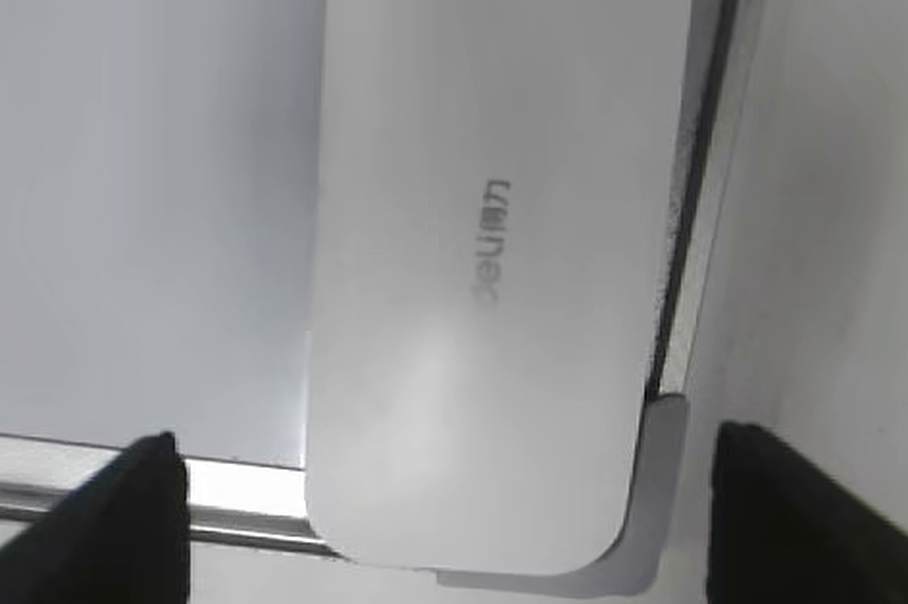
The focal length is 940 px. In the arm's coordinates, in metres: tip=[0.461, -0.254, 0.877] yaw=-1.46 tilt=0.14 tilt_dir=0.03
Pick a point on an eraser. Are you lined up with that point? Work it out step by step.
Eraser: pixel (491, 218)
Where the gripper would land: (435, 304)
Error right in the picture ≈ 0.012 m
Error up in the picture ≈ 0.019 m
Picture right, in the arm's axes = (cos(yaw), sin(yaw)) = (cos(-1.46), sin(-1.46)) = (0.111, -0.994)
Picture up, in the arm's axes = (-sin(yaw), cos(yaw)) = (0.994, 0.111)
Move = error right × picture right + error up × picture up = 0.012 × (0.111, -0.994) + 0.019 × (0.994, 0.111) = (0.020, -0.010) m
Goal = tip + move = (0.461, -0.254) + (0.020, -0.010) = (0.481, -0.264) m
Distance to move = √(0.020² + (-0.010)²) = 0.022 m
Lined up (within 0.02 m)? 0.022 ≥ 0.02, so no
